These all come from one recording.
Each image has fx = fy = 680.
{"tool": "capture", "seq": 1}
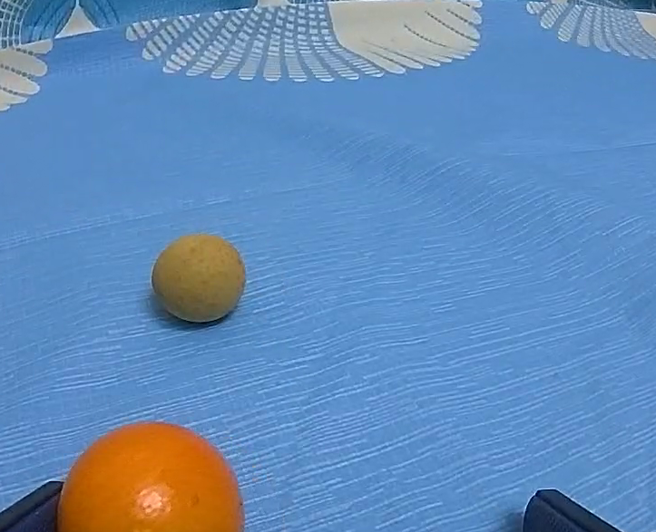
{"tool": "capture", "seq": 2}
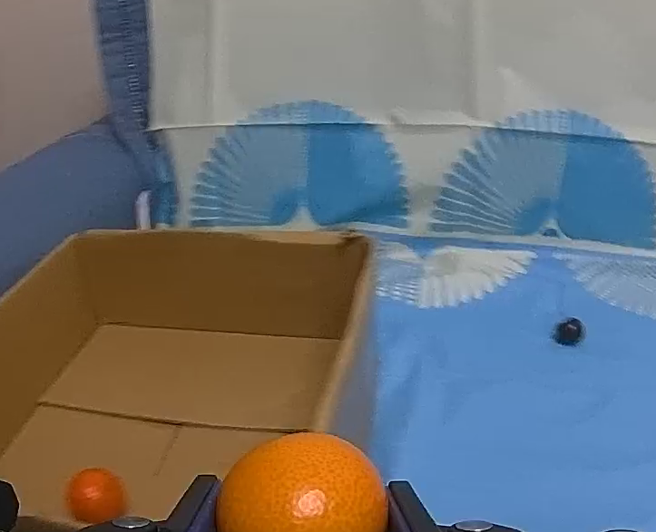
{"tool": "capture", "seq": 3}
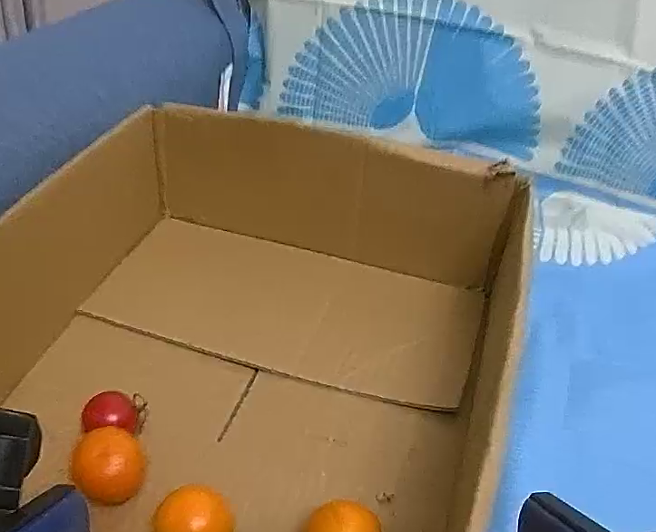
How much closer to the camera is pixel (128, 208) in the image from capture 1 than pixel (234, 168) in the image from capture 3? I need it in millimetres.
254 millimeters
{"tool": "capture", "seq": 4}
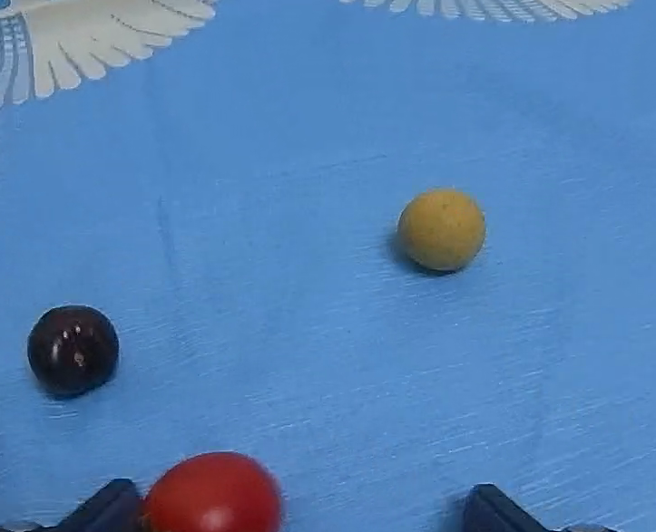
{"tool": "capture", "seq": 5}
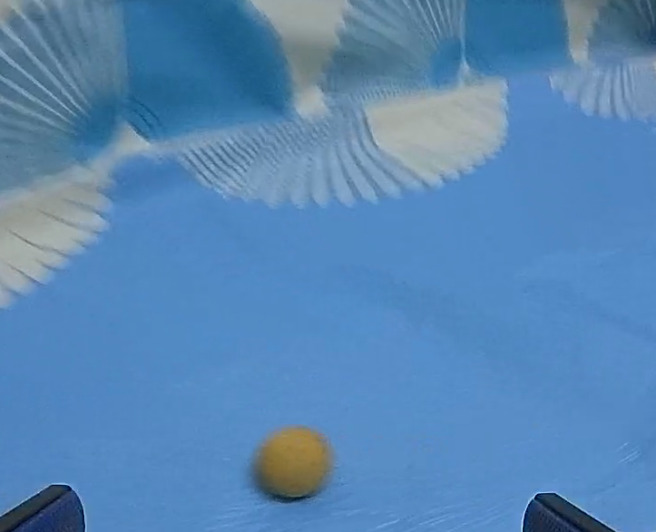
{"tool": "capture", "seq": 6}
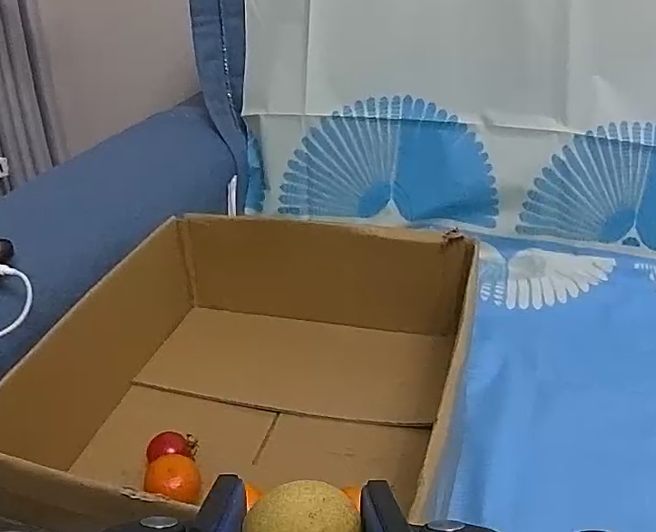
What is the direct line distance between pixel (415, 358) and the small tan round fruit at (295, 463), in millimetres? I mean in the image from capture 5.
85 millimeters
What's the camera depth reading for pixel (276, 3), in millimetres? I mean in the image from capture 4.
379 millimeters
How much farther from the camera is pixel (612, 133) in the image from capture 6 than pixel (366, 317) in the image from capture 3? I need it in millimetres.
263 millimeters
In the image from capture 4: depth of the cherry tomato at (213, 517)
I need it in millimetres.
131 millimeters
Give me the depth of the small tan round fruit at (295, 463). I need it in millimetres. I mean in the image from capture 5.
231 millimeters
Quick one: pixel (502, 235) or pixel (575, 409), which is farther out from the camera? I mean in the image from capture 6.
pixel (502, 235)
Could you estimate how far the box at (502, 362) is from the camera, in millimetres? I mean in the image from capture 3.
305 millimeters
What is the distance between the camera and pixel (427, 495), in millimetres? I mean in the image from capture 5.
232 millimeters
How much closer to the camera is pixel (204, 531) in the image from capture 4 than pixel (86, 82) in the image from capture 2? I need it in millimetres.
928 millimeters
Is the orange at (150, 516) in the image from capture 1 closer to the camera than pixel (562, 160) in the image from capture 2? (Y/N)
Y
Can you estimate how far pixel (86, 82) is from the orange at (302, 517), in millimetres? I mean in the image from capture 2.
1084 millimeters
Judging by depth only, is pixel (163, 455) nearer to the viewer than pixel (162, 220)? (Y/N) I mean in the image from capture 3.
Y
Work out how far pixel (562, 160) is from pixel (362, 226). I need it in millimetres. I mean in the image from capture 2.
247 millimeters
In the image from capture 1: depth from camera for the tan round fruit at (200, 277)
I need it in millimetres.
187 millimeters
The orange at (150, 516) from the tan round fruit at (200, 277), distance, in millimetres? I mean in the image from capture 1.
84 millimeters
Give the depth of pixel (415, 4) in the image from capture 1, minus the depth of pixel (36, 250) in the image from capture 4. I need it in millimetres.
248 millimeters
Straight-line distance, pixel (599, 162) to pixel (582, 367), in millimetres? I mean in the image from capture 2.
271 millimeters
